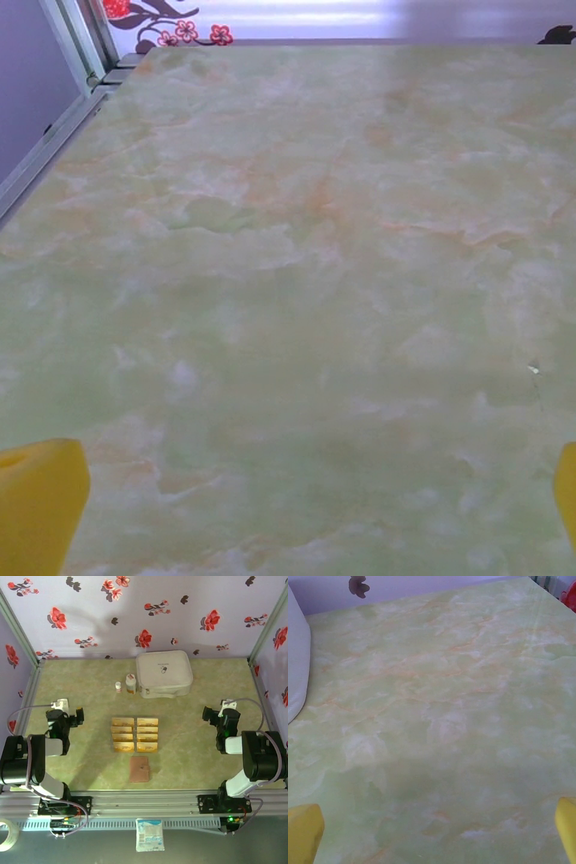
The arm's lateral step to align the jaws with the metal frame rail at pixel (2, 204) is 21 cm to the left.
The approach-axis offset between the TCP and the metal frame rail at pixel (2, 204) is 22 cm.
